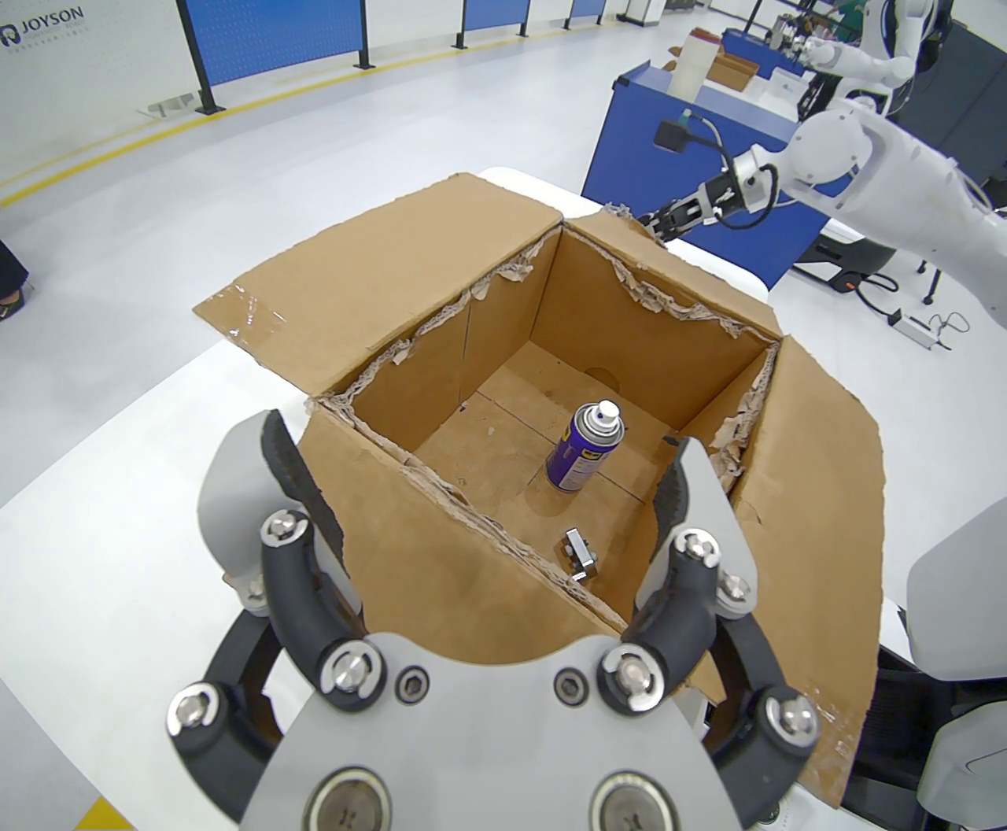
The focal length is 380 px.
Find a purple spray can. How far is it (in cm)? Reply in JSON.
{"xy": [584, 455], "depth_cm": 32.0}
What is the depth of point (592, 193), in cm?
110.2
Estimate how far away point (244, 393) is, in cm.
39.0
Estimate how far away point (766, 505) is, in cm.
21.8
